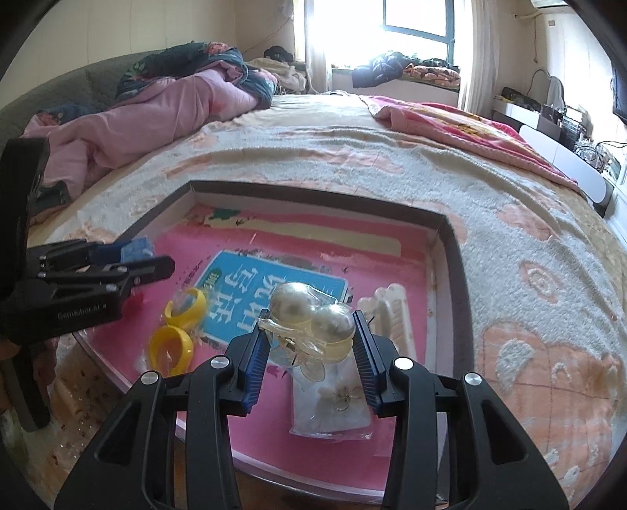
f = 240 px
far object point (455, 282) vs the comb at pixel (391, 314): Point (455, 282)
closer to viewer point (175, 205) vs the packet at pixel (333, 408): The packet at pixel (333, 408)
farther from lens, point (228, 224) or point (373, 343): Point (228, 224)
